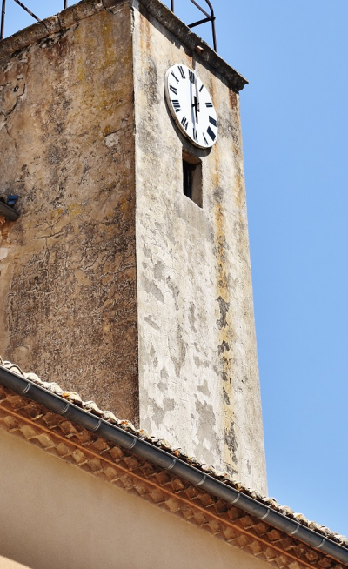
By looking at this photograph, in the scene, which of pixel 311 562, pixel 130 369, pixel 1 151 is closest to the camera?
pixel 311 562

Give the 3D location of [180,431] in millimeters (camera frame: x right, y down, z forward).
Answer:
(62, 1431, 12784)

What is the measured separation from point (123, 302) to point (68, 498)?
4.55 metres

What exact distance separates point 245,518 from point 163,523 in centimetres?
72

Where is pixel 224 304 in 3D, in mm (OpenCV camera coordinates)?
(552, 224, 14361)

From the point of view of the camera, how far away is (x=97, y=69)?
14264mm

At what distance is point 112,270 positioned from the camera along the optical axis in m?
13.1

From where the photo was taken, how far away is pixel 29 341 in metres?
13.3

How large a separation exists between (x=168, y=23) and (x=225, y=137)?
1606 mm

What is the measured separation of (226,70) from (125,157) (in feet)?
9.90

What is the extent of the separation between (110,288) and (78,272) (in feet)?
1.68

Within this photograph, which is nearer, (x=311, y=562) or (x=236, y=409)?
(x=311, y=562)

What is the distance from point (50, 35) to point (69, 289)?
3405 millimetres

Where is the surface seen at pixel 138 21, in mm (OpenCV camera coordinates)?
(-393, -2954, 14362)

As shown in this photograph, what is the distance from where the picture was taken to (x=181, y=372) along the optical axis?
1313 centimetres

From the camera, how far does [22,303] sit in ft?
44.4

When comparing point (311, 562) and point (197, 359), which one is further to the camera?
point (197, 359)

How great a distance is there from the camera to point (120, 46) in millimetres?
14180

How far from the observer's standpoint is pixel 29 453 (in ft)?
27.3

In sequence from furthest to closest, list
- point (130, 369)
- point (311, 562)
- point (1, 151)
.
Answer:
1. point (1, 151)
2. point (130, 369)
3. point (311, 562)

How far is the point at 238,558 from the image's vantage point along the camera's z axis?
32.1 feet

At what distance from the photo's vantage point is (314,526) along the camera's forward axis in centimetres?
986
